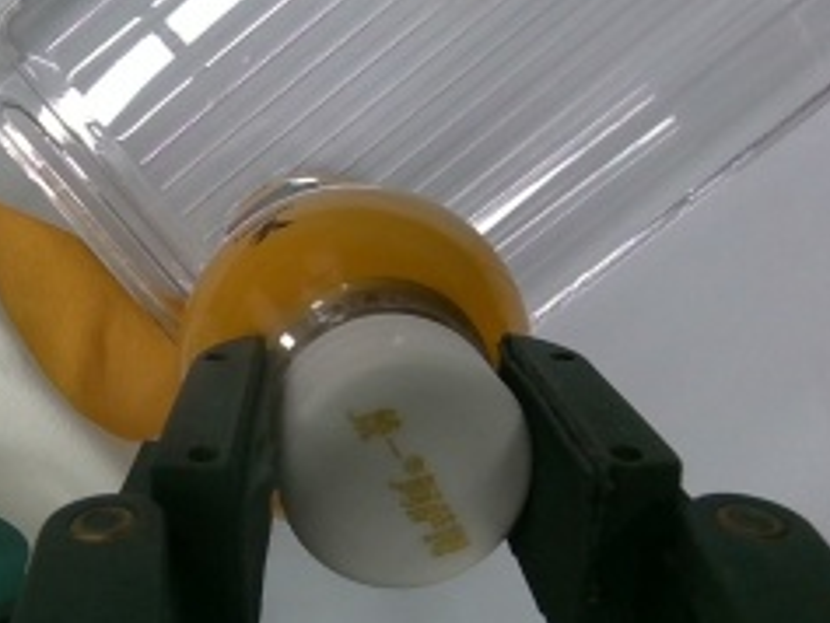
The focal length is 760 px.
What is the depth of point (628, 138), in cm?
24.9
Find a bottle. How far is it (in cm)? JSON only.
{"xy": [351, 271], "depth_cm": 11.2}
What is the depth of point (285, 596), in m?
0.28
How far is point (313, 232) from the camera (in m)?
0.11
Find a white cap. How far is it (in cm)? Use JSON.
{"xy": [400, 414], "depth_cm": 8.6}
